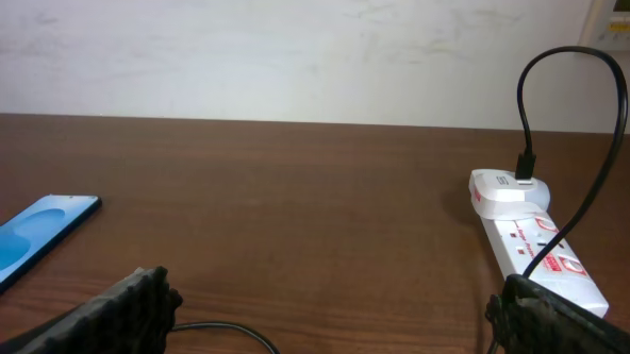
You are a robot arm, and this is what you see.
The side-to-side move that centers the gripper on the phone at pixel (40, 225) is 321 millimetres left.
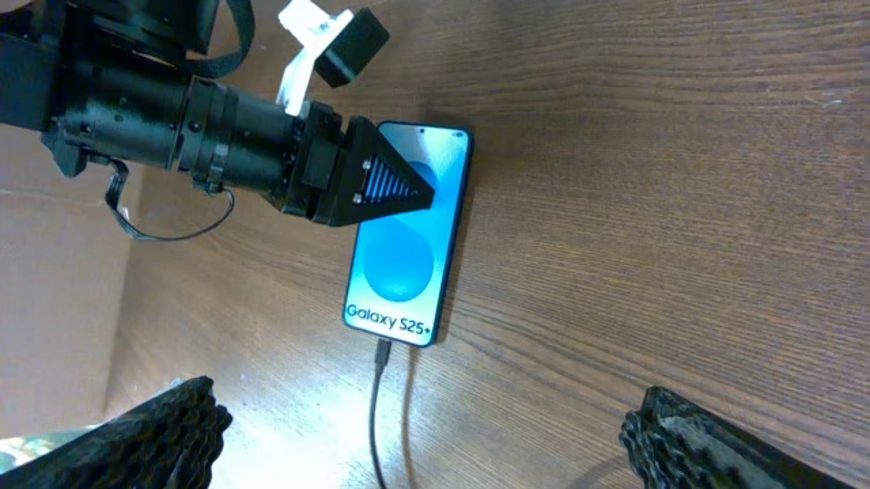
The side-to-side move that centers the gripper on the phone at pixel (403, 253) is 22 millimetres left.
